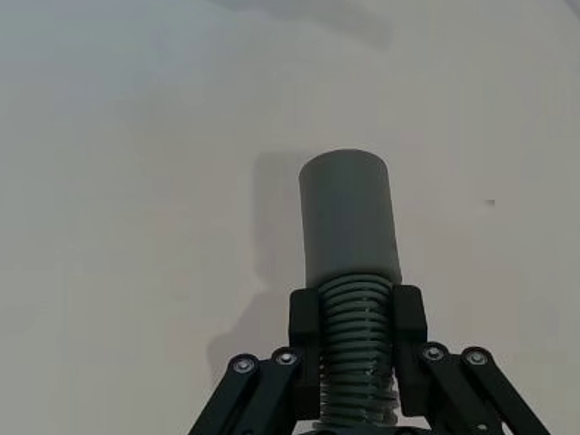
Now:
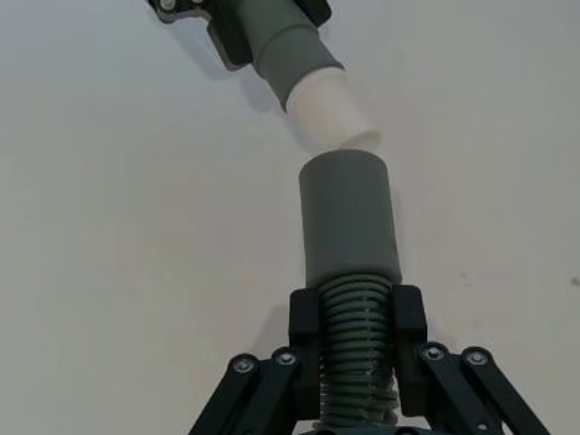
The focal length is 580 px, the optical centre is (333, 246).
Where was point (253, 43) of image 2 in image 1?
moved
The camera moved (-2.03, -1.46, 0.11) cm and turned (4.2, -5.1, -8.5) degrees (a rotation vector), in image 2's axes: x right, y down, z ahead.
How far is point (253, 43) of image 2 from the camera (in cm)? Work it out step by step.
Match in image 1: it moved, so can't triangulate
Depth by eye ≈ 18.6 cm
